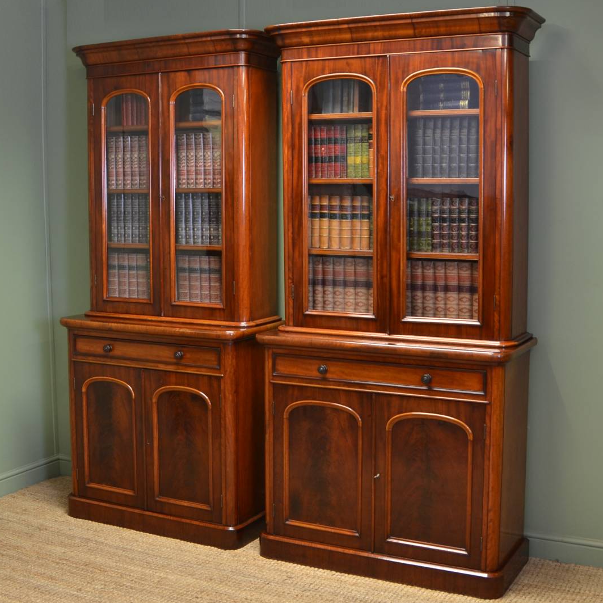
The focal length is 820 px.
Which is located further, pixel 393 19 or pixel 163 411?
pixel 163 411

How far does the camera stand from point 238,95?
3515 millimetres

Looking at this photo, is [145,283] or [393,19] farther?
[145,283]

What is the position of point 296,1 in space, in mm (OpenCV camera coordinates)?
(-24, -1392, 3831)

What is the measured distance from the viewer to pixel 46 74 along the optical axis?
4.45 meters

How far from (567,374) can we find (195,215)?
174 cm

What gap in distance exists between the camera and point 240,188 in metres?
3.55

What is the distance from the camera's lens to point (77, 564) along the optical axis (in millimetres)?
3465

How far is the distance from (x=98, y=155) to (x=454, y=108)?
171 centimetres

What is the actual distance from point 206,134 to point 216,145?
0.24 ft

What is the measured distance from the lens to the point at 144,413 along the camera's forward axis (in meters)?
3.78

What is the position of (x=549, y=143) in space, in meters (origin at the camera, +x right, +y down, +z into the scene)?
(1.01, -0.64, 3.36)

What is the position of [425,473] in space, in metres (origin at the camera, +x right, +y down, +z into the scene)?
(0.49, 0.68, 3.24)

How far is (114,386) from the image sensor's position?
12.7ft

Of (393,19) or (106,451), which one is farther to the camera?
(106,451)

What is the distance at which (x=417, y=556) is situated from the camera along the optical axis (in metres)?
3.27

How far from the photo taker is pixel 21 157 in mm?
4351

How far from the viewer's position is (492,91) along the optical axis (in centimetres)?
304

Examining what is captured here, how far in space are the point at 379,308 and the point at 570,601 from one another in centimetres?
133

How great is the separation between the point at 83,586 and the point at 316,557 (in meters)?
0.95

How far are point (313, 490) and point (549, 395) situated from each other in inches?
42.0
